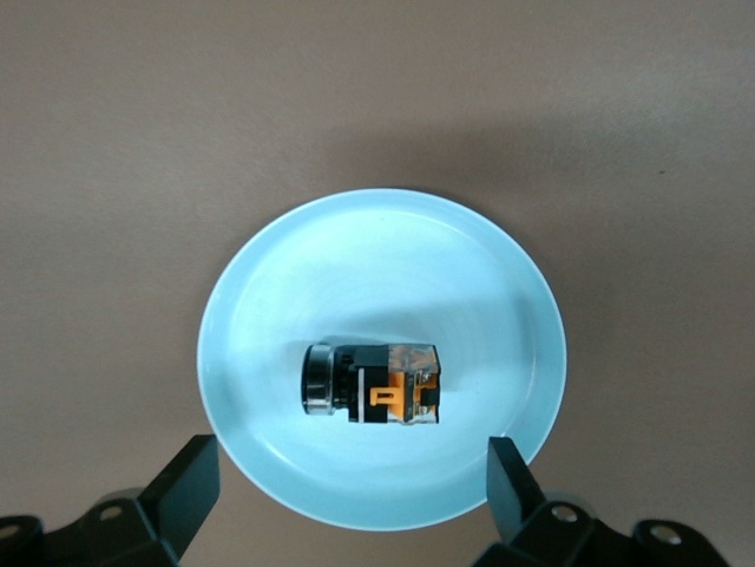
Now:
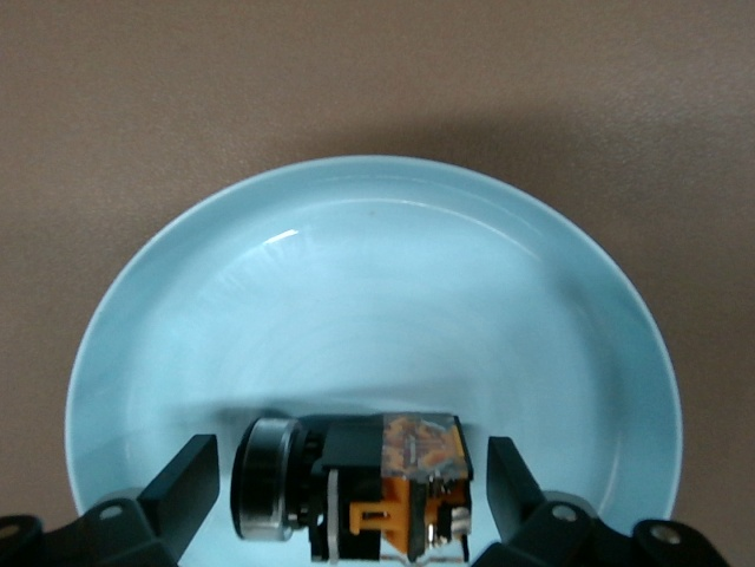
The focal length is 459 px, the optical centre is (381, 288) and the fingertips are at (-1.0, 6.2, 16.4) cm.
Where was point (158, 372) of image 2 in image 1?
[248, 318]
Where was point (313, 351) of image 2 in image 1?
[345, 304]
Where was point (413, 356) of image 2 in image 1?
[408, 307]
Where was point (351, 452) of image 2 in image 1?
[370, 359]
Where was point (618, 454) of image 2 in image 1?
[534, 370]
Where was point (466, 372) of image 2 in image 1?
[440, 318]
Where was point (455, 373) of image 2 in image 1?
[434, 318]
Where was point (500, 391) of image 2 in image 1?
[461, 330]
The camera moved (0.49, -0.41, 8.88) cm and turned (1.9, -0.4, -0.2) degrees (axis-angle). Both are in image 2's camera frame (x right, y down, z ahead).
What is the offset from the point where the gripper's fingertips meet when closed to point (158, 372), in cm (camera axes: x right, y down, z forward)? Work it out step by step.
In image 1: (248, 318)
Lens distortion: small
Without the rotation = (248, 318) rotated by (-1.9, 0.4, 0.2) degrees = (251, 333)
Parallax in x = 251 − 158 = 93 px
Pixels from centre = 251 − 381 = -130 px
Depth = (focal length × move right − pixels from centre × move ahead) ÷ parallax = (459 × 0.49 − (-130) × 8.88) ÷ 93 = (224.91 − (-1154.4)) ÷ 93 = 1379.31 ÷ 93 = 14.8 cm
Right of the camera = (x − centre x) × depth ÷ focal length = (158 − 381) × 14.8 ÷ 459 = -7.2 cm
Down from the camera = (y − centre y) × depth ÷ focal length = (372 − 288) × 14.8 ÷ 459 = 2.7 cm
From the fingertips = (right, down, depth) − fingertips = (-7.2, 2.7, 14.8) − (-1.0, 6.2, 16.4) = (-6.2, -3.5, -1.6) cm
Between the fingers? no
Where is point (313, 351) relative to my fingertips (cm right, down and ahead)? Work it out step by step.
In image 1: (345, 304)
Lens distortion: small
Without the rotation = (345, 304) rotated by (-1.9, 0.4, 0.2) degrees = (348, 319)
Parallax in x = 348 − 313 = 35 px
Pixels from centre = 348 − 381 = -33 px
Depth = (focal length × move right − pixels from centre × move ahead) ÷ parallax = (459 × 0.49 − (-33) × 8.88) ÷ 35 = (224.91 − (-293.04)) ÷ 35 = 517.95 ÷ 35 = 14.8 cm
Right of the camera = (x − centre x) × depth ÷ focal length = (313 − 381) × 14.8 ÷ 459 = -2.2 cm
Down from the camera = (y − centre y) × depth ÷ focal length = (351 − 288) × 14.8 ÷ 459 = 2.0 cm
From the fingertips = (right, down, depth) − fingertips = (-2.2, 2.0, 14.8) − (-1.0, 6.2, 16.4) = (-1.2, -4.2, -1.6) cm
Between the fingers? no
